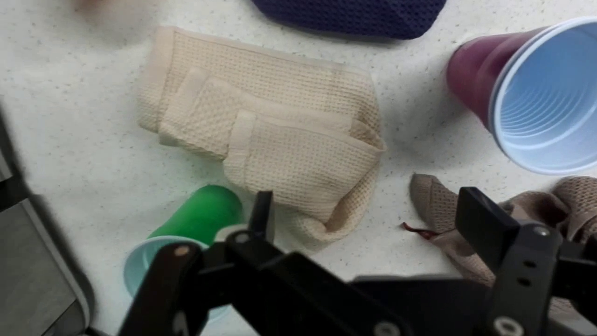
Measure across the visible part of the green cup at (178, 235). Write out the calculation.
True size ≈ 12.4 cm
Endpoints: (124, 275), (235, 194)
Size in pixels = √((235 - 124)² + (275 - 194)²) = 137 px
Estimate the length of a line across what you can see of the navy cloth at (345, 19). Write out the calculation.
True size ≈ 12.7 cm
Endpoints: (274, 19), (434, 19)
Size in pixels = 434 - 274 = 160 px
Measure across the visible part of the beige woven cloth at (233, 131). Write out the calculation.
True size ≈ 22.2 cm
Endpoints: (139, 104), (376, 173)
Size in pixels = √((376 - 139)² + (173 - 104)²) = 247 px
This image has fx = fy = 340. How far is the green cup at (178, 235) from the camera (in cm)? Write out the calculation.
Depth = focal length · true size / size in pixels = 340 · 12.4 / 137 = 30.8 cm
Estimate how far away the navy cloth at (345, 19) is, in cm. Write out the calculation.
Depth = focal length · true size / size in pixels = 340 · 12.7 / 160 = 27.0 cm
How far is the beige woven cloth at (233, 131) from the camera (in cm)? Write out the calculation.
Depth = focal length · true size / size in pixels = 340 · 22.2 / 247 = 30.6 cm
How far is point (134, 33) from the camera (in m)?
0.307
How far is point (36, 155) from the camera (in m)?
0.357
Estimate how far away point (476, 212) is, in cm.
14.1
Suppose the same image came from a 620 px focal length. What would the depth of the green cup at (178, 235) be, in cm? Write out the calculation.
Depth = focal length · true size / size in pixels = 620 · 12.4 / 137 = 56.1 cm
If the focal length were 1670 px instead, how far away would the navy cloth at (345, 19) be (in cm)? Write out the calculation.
Depth = focal length · true size / size in pixels = 1670 · 12.7 / 160 = 132.6 cm
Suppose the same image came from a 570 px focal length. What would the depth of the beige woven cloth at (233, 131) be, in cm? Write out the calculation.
Depth = focal length · true size / size in pixels = 570 · 22.2 / 247 = 51.2 cm
